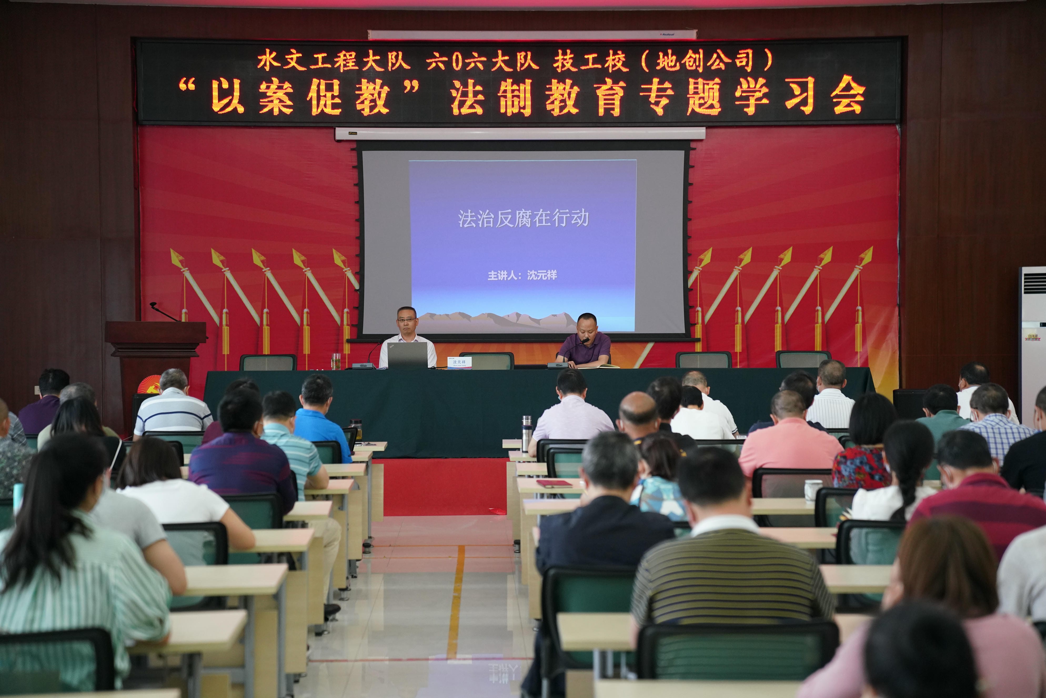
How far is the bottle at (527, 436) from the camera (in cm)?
1342.0
